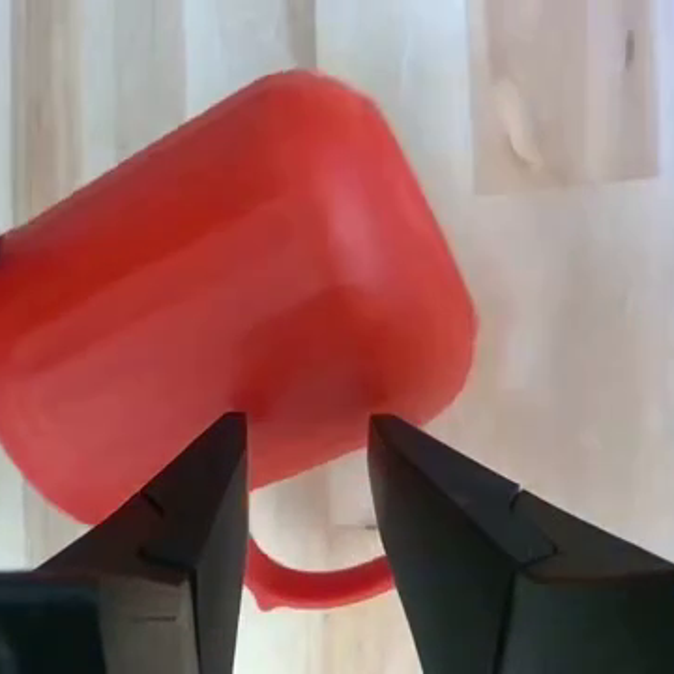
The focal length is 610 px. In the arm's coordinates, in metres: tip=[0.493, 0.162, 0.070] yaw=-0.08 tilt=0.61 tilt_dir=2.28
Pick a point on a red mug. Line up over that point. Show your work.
Red mug: pixel (233, 281)
Spot straight below the gripper: (329, 440)
Offset right in the picture ≈ -0.011 m
Offset up in the picture ≈ 0.028 m
Picture right, in the arm's axes = (cos(yaw), sin(yaw)) = (cos(-0.08), sin(-0.08)) = (0.997, -0.080)
Picture up, in the arm's axes = (-sin(yaw), cos(yaw)) = (0.080, 0.997)
Move = offset right × picture right + offset up × picture up = -0.011 × (0.997, -0.080) + 0.028 × (0.080, 0.997) = (-0.009, 0.029) m
New position = tip + move = (0.493, 0.162) + (-0.009, 0.029) = (0.484, 0.191) m
Length of the move = √((-0.009)² + 0.029²) = 0.030 m
Lined up before moving (within 0.02 m)? 0.030 ≥ 0.02, so no
